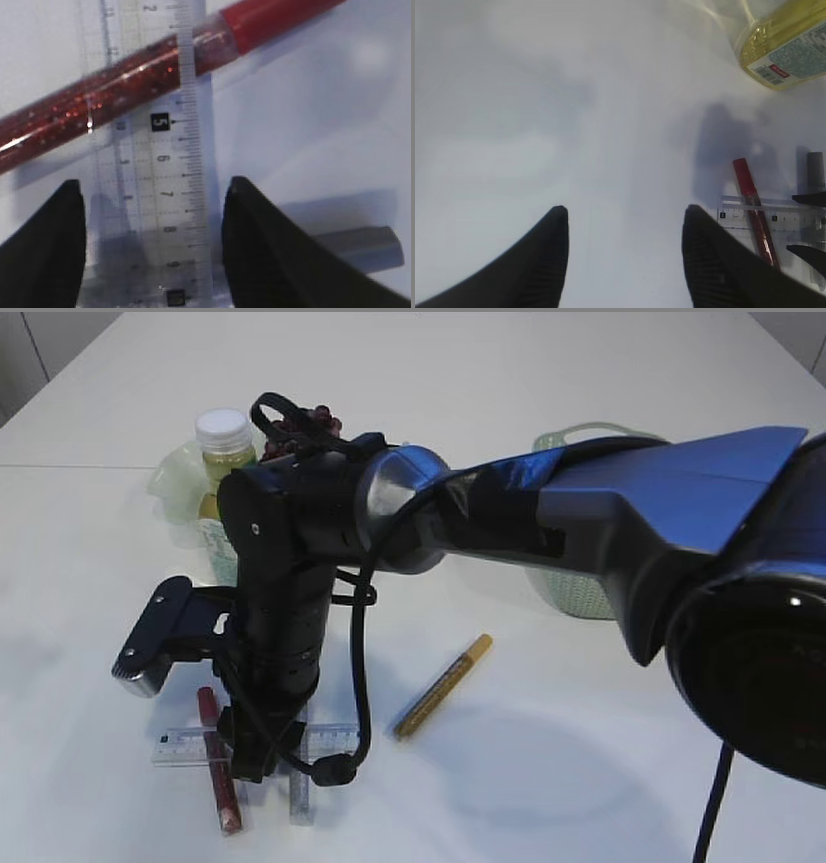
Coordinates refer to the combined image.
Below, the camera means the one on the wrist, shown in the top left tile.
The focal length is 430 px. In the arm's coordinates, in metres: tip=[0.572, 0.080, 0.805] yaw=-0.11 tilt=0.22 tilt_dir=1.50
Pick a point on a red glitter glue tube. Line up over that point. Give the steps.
Red glitter glue tube: pixel (102, 95)
Spot straight below the gripper: (151, 186)
Gap right in the image ≈ -0.013 m
Gap up in the image ≈ 0.027 m
Image right, in the arm's axes = (cos(yaw), sin(yaw)) = (cos(-0.11), sin(-0.11)) = (0.994, -0.110)
Image up, in the arm's axes = (-sin(yaw), cos(yaw)) = (0.110, 0.994)
Move = gap right × image right + gap up × image up = -0.013 × (0.994, -0.110) + 0.027 × (0.110, 0.994) = (-0.010, 0.028) m
Target = tip + move = (0.572, 0.080) + (-0.010, 0.028) = (0.562, 0.108) m
Length of the move = √((-0.010)² + 0.028²) = 0.030 m
Lined up before the move (within 0.02 m)? 0.030 ≥ 0.02, so no
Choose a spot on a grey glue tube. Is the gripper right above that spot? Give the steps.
Grey glue tube: pixel (364, 245)
Spot straight below the gripper: (151, 186)
Gap right in the image ≈ 0.061 m
Gap up in the image ≈ -0.016 m
Image right, in the arm's axes = (cos(yaw), sin(yaw)) = (cos(-0.11), sin(-0.11)) = (0.994, -0.110)
Image up, in the arm's axes = (-sin(yaw), cos(yaw)) = (0.110, 0.994)
Move = gap right × image right + gap up × image up = 0.061 × (0.994, -0.110) + (-0.016) × (0.110, 0.994) = (0.059, -0.023) m
Target = tip + move = (0.572, 0.080) + (0.059, -0.023) = (0.631, 0.057) m
Length of the move = √(0.059² + (-0.023)²) = 0.063 m
Lined up (within 0.02 m)? 0.063 ≥ 0.02, so no
